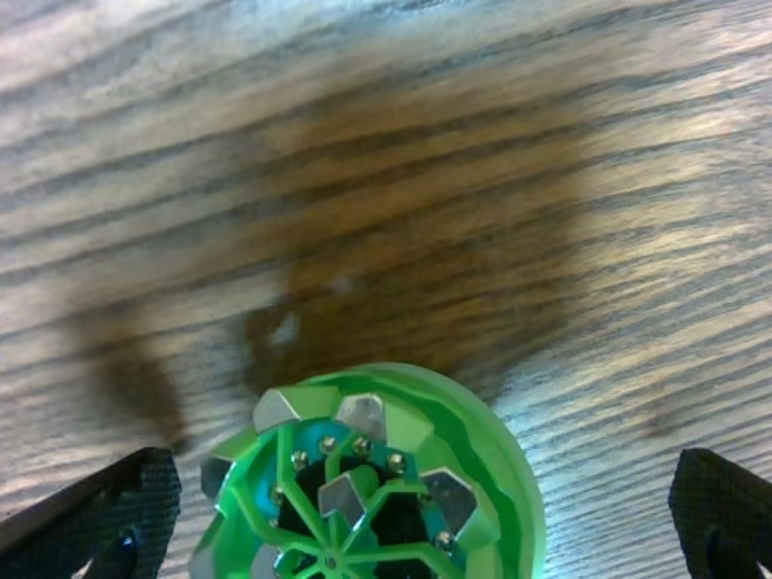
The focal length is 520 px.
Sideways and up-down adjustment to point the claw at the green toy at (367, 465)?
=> Left 0.007 m and up 0.017 m
